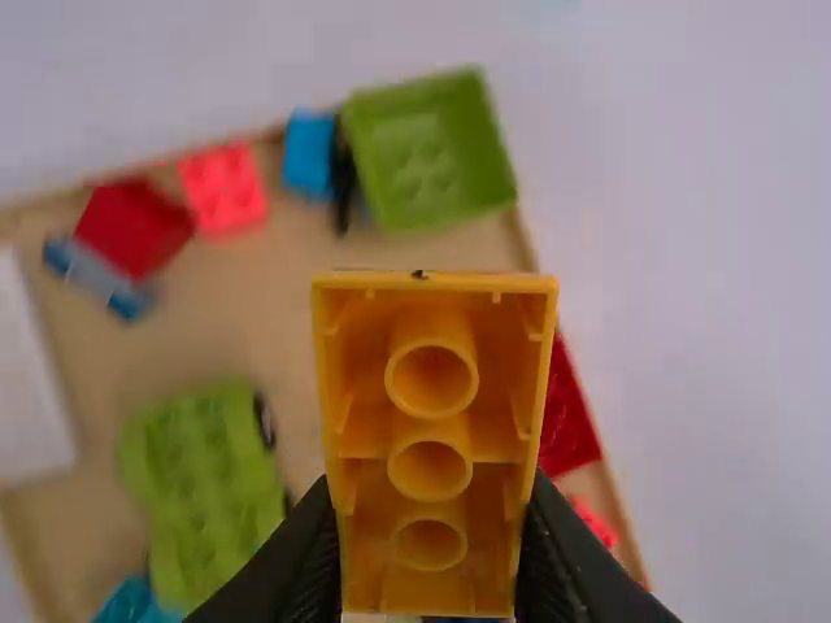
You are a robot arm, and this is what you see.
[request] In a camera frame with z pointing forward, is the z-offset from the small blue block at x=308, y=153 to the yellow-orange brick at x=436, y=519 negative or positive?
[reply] negative
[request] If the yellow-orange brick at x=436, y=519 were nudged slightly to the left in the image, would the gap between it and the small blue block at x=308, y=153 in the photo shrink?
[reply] yes
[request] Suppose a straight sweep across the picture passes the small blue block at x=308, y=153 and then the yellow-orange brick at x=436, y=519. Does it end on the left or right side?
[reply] right
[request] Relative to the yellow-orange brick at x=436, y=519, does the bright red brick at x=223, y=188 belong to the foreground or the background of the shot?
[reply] the background
